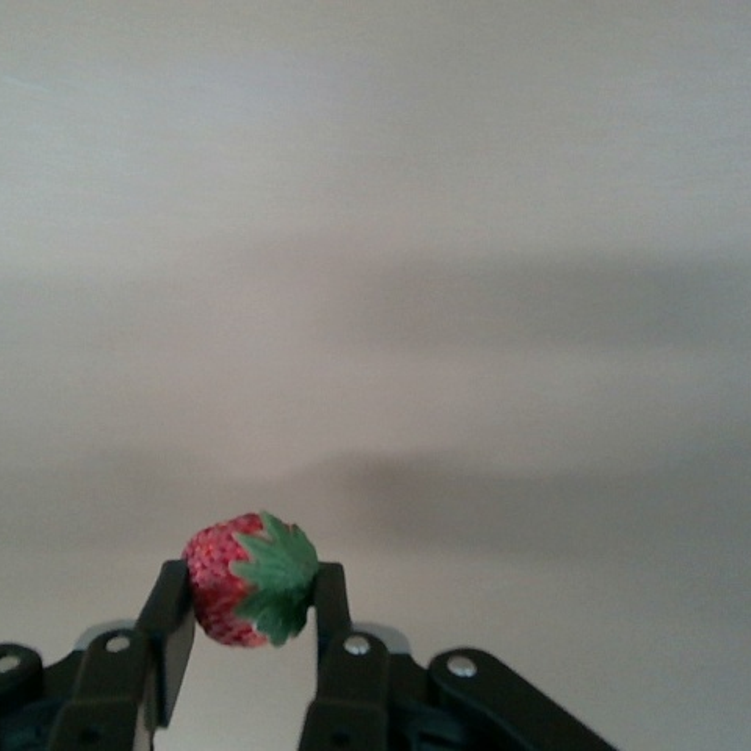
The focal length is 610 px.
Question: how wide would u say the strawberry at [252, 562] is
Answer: 3.1 centimeters

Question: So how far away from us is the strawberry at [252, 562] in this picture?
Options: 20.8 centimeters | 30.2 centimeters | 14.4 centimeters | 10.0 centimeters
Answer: 14.4 centimeters

